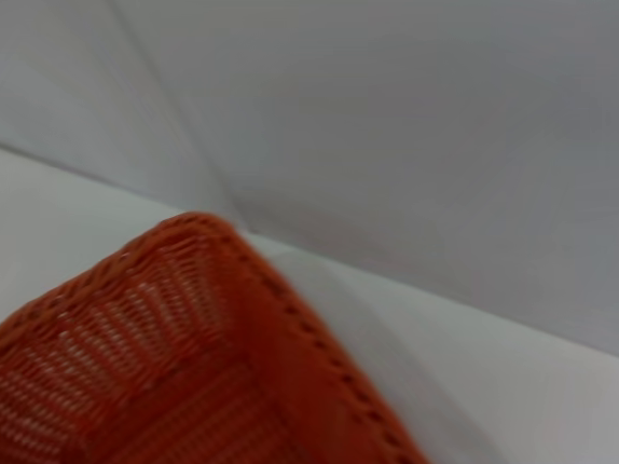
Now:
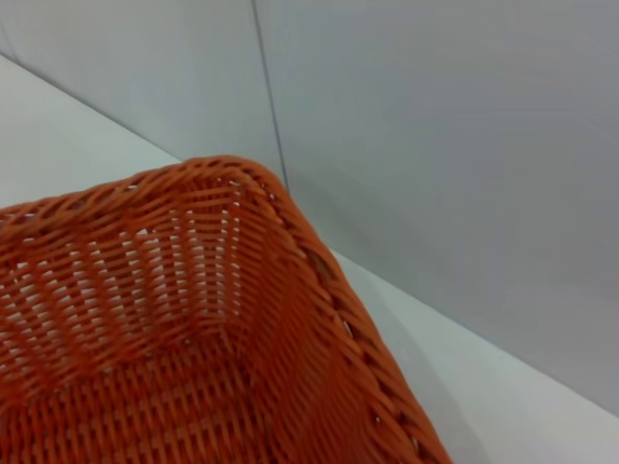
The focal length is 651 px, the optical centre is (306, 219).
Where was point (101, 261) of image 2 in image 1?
[120, 313]
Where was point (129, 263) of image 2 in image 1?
[140, 308]
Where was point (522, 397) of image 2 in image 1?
[446, 326]
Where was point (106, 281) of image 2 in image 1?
[127, 325]
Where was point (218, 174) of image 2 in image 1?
[183, 229]
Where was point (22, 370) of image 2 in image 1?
[88, 404]
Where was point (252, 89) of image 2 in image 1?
[193, 146]
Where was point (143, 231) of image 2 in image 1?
[143, 284]
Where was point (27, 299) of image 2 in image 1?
[75, 355]
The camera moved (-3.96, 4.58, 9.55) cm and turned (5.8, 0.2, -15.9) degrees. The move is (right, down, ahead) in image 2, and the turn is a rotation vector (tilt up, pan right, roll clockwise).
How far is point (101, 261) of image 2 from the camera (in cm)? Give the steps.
Same point in image 1: (120, 313)
Lens distortion: small
Without the rotation = (120, 313) rotated by (-5.8, -0.2, 15.9) degrees = (86, 324)
Disparity in y = 324 - 261 = 63 px
Pixels from centre = 324 - 219 = 105 px
Depth = (focal length * move down - pixels from centre * move ahead) / disparity = (651 * 4.58 - 105 * 9.55) / 63 = (2981.58 - 1002.75) / 63 = 1978.83 / 63 = 31.4 cm
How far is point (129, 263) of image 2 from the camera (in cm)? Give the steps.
Same point in image 1: (140, 308)
Lens distortion: small
Without the rotation = (140, 308) rotated by (-5.8, -0.2, 15.9) degrees = (108, 325)
Disparity in y = 325 - 263 = 62 px
Pixels from centre = 325 - 219 = 106 px
Depth = (focal length * move down - pixels from centre * move ahead) / disparity = (651 * 4.58 - 106 * 9.55) / 62 = (2981.58 - 1012.3) / 62 = 1969.28 / 62 = 31.8 cm
